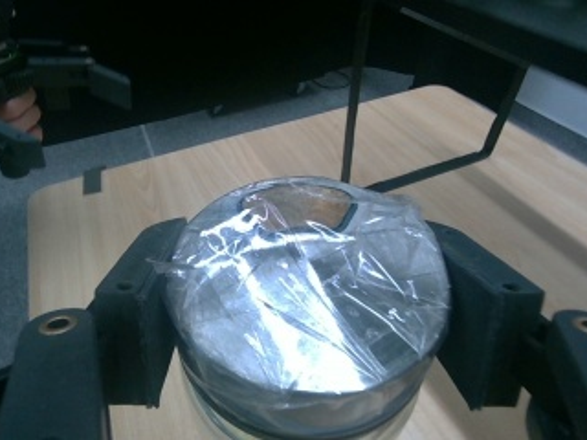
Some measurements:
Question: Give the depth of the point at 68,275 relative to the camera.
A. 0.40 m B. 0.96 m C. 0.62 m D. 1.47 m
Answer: A.

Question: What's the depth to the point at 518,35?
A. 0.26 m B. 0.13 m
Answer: A.

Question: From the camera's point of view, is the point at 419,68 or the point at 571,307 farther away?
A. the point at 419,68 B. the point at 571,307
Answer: A.

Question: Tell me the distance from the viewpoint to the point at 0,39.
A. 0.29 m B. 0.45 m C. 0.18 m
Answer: A.

